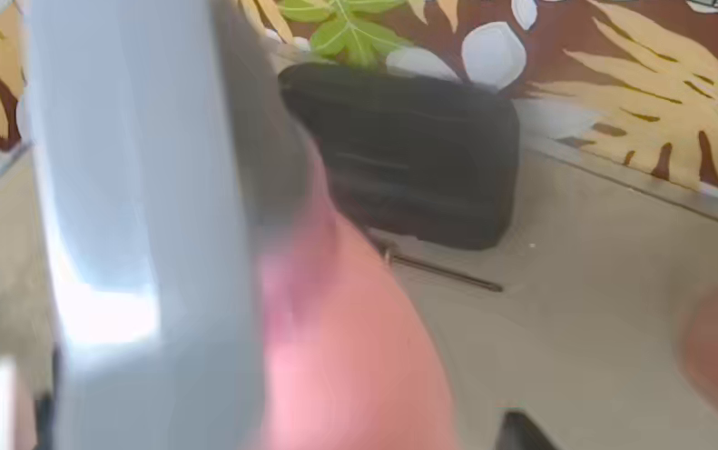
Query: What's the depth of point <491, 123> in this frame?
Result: 566 mm
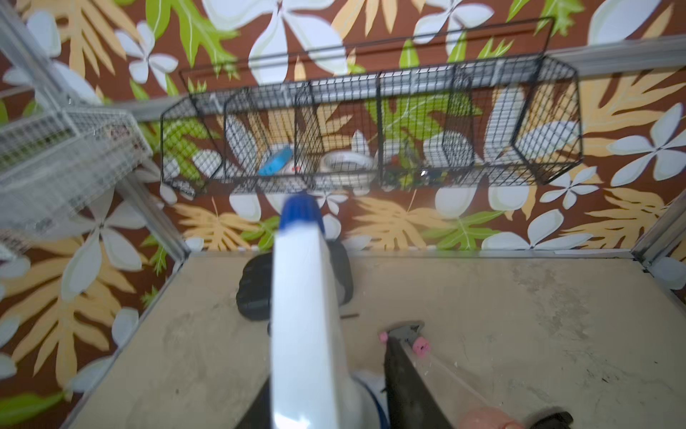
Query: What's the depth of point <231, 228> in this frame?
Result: 679 mm
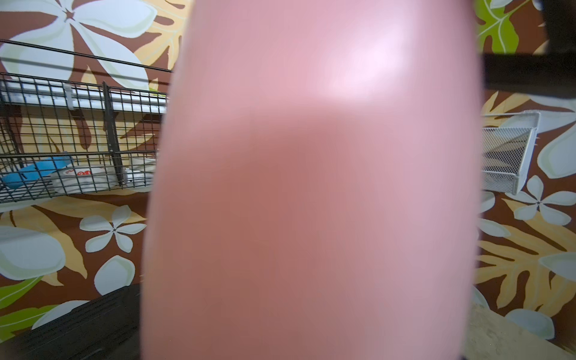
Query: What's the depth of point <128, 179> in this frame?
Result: 271 mm
